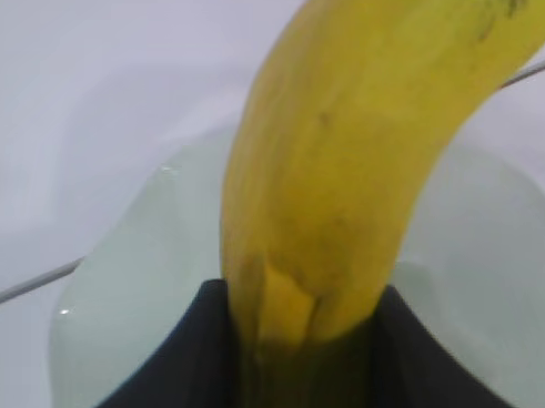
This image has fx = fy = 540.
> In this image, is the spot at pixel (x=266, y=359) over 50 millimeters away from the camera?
Yes.
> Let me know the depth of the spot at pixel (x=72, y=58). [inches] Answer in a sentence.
From the viewpoint of this photo, the spot at pixel (x=72, y=58) is 11.8 inches away.
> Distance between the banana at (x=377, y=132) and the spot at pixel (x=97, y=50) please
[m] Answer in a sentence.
A string stretched from the banana at (x=377, y=132) to the spot at pixel (x=97, y=50) would measure 0.255 meters.
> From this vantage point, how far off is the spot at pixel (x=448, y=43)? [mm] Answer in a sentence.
Looking through the camera, the spot at pixel (x=448, y=43) is about 82 millimeters away.
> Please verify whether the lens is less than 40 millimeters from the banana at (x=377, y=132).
No.
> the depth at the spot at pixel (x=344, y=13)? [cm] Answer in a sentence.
The spot at pixel (x=344, y=13) has a depth from the camera of 8.4 centimeters.
